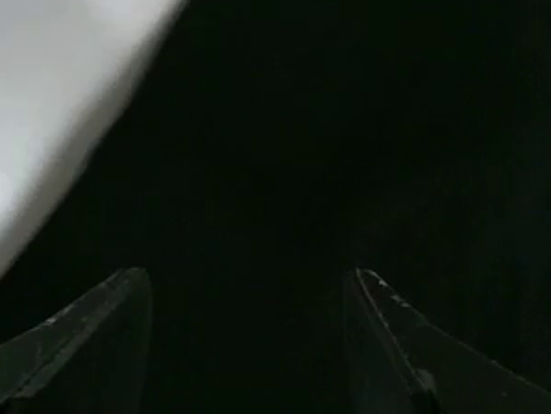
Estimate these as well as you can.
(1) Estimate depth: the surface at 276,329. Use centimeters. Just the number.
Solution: 25.1
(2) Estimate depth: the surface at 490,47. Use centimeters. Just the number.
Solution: 33.5
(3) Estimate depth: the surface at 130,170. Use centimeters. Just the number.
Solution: 21.1
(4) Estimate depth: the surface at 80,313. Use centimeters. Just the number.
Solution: 11.5
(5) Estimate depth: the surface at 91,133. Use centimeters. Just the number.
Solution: 20.3
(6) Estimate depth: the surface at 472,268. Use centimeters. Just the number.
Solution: 32.9
